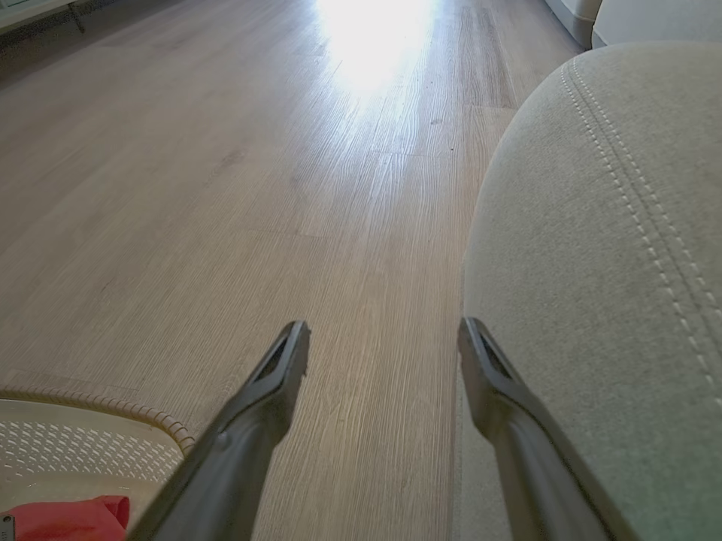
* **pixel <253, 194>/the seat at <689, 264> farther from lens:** pixel <253, 194>
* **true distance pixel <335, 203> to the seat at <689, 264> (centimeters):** 62.1
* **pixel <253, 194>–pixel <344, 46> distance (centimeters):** 90.1
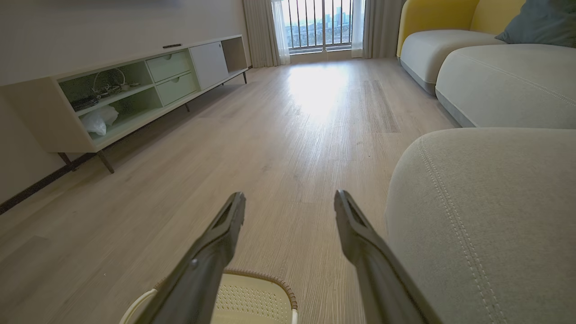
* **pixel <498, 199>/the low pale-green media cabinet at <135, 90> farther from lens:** low pale-green media cabinet at <135, 90>
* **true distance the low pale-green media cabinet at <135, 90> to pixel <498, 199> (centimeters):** 158.2
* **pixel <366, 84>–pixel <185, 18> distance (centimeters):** 180.2
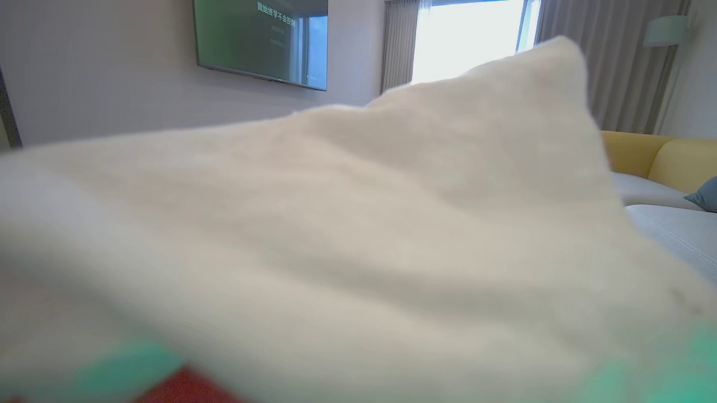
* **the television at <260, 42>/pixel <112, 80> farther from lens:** television at <260, 42>
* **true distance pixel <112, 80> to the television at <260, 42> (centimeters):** 84.8
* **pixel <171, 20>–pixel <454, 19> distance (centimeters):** 306.3
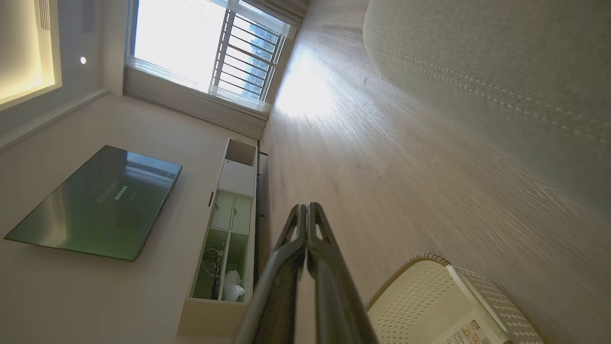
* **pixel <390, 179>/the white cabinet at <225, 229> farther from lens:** white cabinet at <225, 229>
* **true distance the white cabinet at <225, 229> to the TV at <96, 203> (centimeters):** 100.6
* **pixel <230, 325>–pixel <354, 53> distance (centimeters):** 164.1
